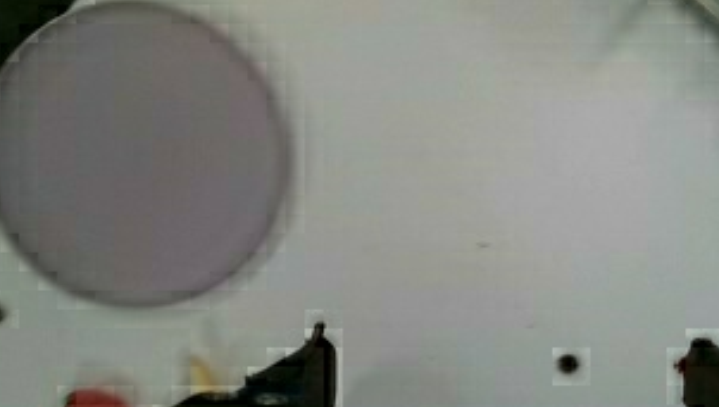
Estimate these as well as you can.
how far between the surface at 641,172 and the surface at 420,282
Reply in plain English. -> The direct distance between the surface at 641,172 and the surface at 420,282 works out to 0.170 m.
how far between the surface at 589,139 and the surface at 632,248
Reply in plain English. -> The direct distance between the surface at 589,139 and the surface at 632,248 works out to 0.081 m.
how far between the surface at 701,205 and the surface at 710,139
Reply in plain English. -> The direct distance between the surface at 701,205 and the surface at 710,139 works out to 0.046 m.
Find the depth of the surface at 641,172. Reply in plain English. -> The z-distance from the camera to the surface at 641,172 is 0.506 m.
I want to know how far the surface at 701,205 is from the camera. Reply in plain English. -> From the lens, the surface at 701,205 is about 0.506 m away.
